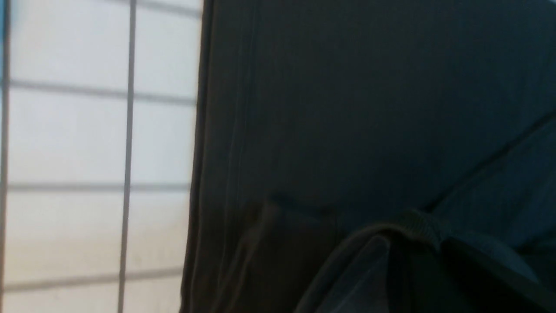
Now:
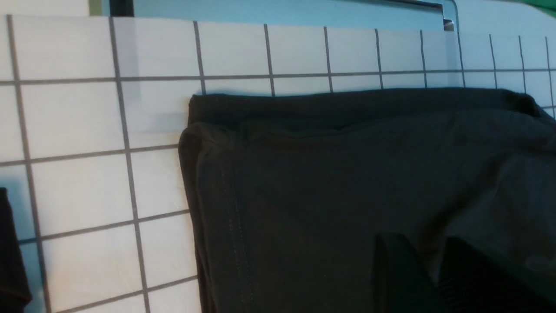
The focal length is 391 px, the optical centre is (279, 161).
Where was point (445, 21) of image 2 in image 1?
out of view
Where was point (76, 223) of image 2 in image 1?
out of view
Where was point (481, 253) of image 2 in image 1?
on the gripper
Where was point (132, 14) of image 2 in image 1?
out of view
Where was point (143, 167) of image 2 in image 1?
out of view
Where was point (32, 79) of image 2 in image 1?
out of view
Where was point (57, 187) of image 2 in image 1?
out of view
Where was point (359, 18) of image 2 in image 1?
out of view
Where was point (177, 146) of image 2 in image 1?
out of view
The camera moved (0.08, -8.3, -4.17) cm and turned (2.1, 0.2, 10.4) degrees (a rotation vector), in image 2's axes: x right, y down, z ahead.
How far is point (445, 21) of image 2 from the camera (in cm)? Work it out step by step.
Match in image 1: out of view, so can't triangulate
Depth by eye ≈ 32.8 cm
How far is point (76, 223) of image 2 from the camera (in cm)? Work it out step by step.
Match in image 1: out of view, so can't triangulate
Depth by eye ≈ 19.8 cm
